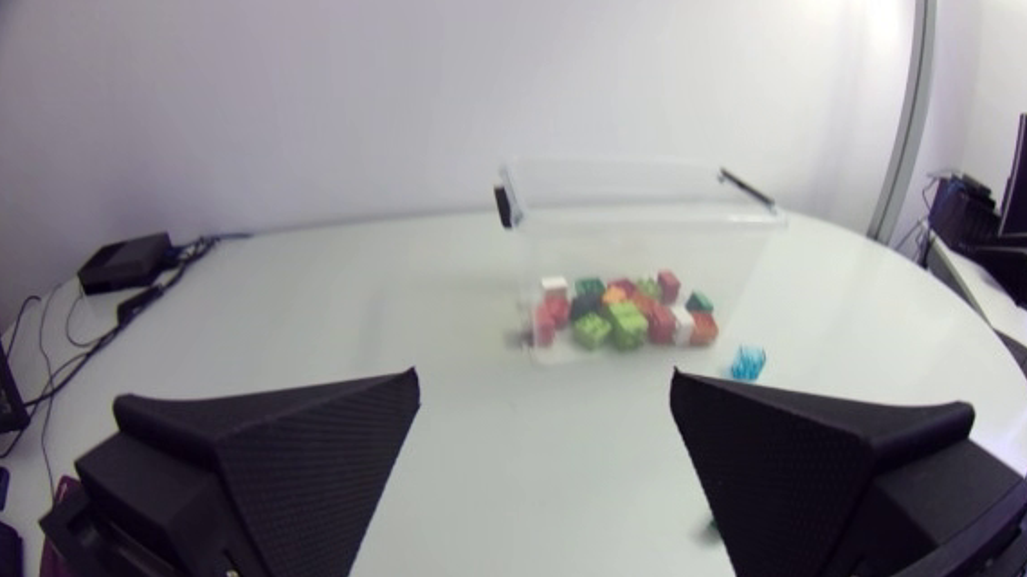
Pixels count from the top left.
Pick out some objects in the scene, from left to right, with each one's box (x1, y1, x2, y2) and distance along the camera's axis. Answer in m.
clear plastic box: [497, 159, 786, 364]; 0.358 m
red cube: [533, 303, 557, 348]; 0.403 m
white cube: [541, 276, 568, 299]; 0.367 m
red cube: [544, 298, 569, 330]; 0.386 m
green cube: [573, 314, 613, 350]; 0.412 m
green cube: [607, 301, 649, 350]; 0.420 m
red cube: [647, 305, 676, 344]; 0.426 m
red cube: [658, 270, 681, 305]; 0.389 m
white cube: [670, 305, 695, 346]; 0.433 m
red cube: [690, 312, 719, 346]; 0.445 m

